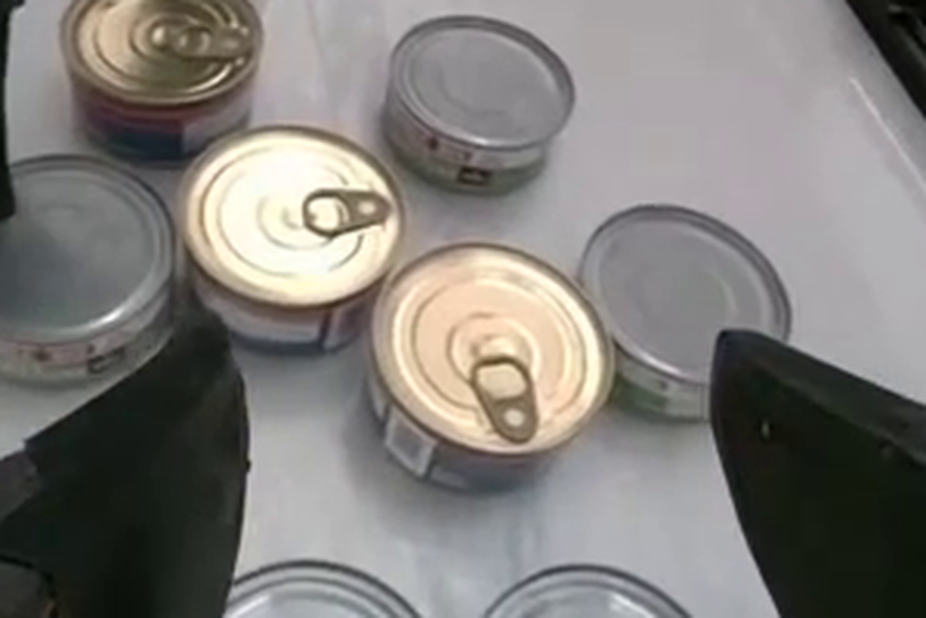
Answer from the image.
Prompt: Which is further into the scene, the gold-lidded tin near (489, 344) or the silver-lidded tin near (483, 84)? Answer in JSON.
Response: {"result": "silver-lidded tin"}

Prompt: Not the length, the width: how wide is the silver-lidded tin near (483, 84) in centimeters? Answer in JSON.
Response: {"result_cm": 7.9}

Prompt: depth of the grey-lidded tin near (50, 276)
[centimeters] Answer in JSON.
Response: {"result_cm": 35.1}

